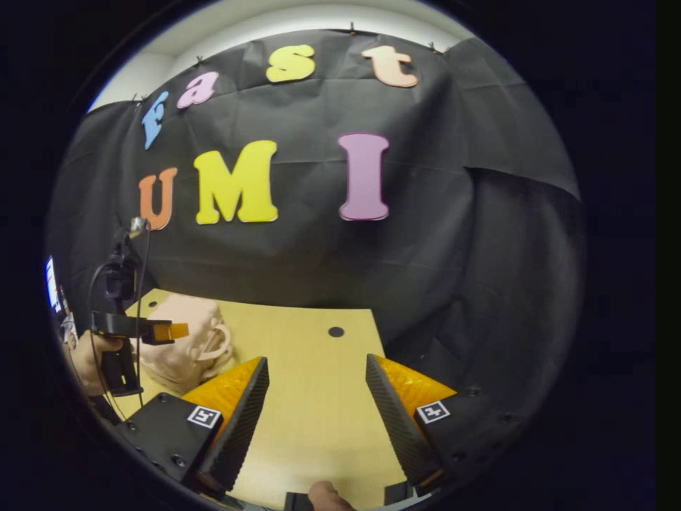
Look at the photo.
### Between the point at x=464, y=350 and the point at x=373, y=253, how far is it (inches)? Digits only.
24.3

### From this vantage point, how far off is the point at x=373, y=253 (inches)? Digits only.
29.8

### Which is nearer to us in this shot, the point at x=277, y=110 or the point at x=284, y=405?
point at x=284, y=405

### What's the camera's distance to the point at x=241, y=261 (inches)? Digits only.
29.7

### Q: distance between the point at x=162, y=121 and the point at x=241, y=261 (inches)? Digits only.
35.3

### How far from the camera would you say the point at x=464, y=350 is (inches)? Digits only.
29.5

### distance the point at x=476, y=271 and the point at x=277, y=110
Answer in inches. Digits only.
39.1

### Depth reading at the point at x=476, y=271 (inches)? Digits only.
29.3

